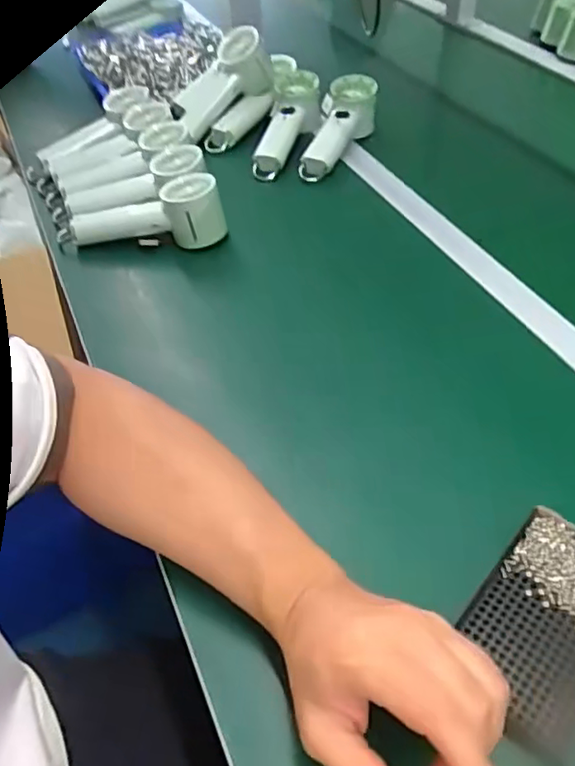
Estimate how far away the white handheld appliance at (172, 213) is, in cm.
68.0
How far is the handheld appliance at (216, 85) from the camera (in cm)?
85.3
